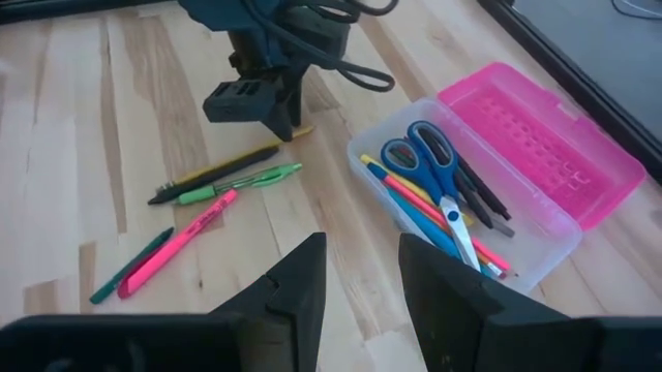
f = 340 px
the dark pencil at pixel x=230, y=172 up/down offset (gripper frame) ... 5.6cm down.
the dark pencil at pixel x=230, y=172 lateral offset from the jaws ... 12.2cm left.
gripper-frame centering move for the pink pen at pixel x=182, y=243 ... 15.3cm left, 10.6cm down.
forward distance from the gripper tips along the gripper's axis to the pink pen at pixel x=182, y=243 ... 18.4cm.
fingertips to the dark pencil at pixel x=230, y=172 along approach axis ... 25.1cm.
